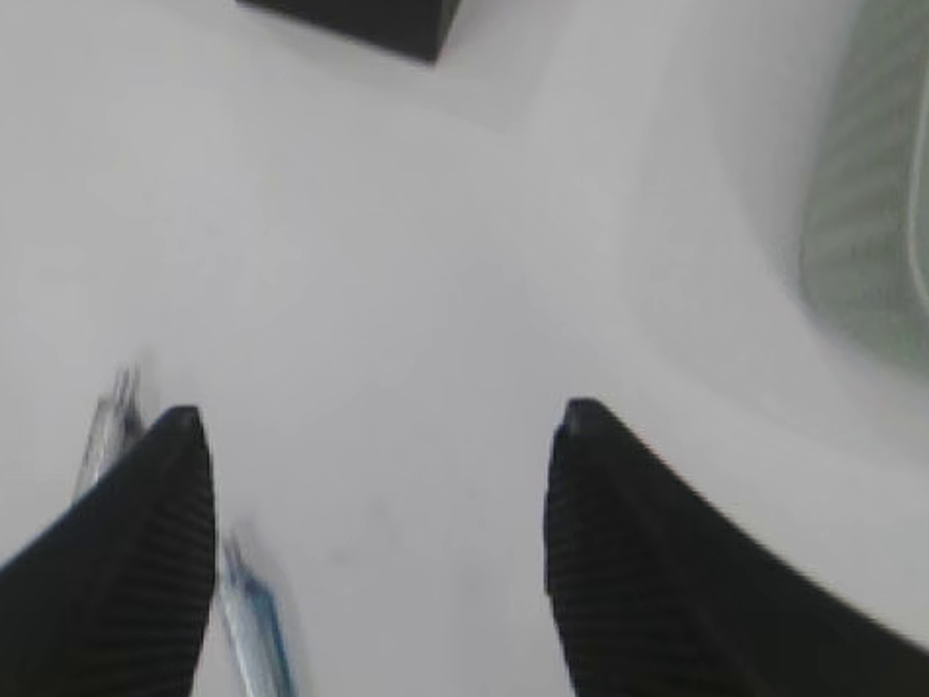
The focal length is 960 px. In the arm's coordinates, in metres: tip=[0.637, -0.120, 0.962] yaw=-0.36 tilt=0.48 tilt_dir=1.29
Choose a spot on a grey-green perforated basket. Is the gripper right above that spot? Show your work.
Grey-green perforated basket: at (910, 130)
Spot straight below the gripper: (387, 341)
Gap right in the image: about 0.118 m
Gap up in the image: about 0.052 m
Image right, in the arm's axes = (cos(yaw), sin(yaw)) = (cos(-0.36), sin(-0.36)) = (0.936, -0.352)
Image up, in the arm's axes = (-sin(yaw), cos(yaw)) = (0.352, 0.936)
Move = gap right * image right + gap up * image up = 0.118 * (0.936, -0.352) + 0.052 * (0.352, 0.936) = (0.129, 0.007) m
Goal = tip + move = (0.637, -0.120) + (0.129, 0.007) = (0.766, -0.113) m
Length of the move = sqrt(0.129^2 + 0.007^2) = 0.129 m
Lined up (within 0.02 m)? 0.129 >= 0.02, so no
